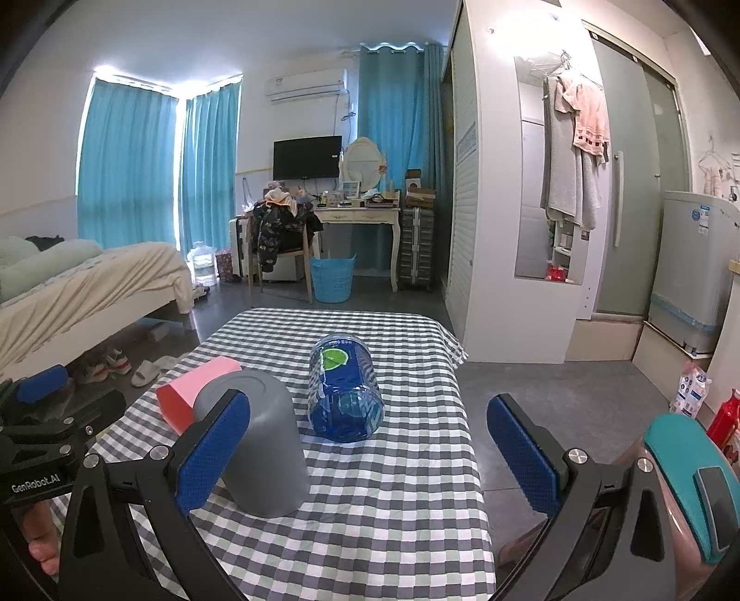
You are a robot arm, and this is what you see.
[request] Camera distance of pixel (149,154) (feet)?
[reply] Around 7.4 ft
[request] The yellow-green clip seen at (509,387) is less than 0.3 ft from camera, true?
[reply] I can't see the yellow-green clip here.
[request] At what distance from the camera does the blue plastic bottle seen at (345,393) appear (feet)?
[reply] Around 0.8 ft
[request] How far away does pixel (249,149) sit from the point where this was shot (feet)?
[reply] Around 8.8 ft
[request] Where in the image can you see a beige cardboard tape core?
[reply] This image doesn't seem to have a beige cardboard tape core in it.
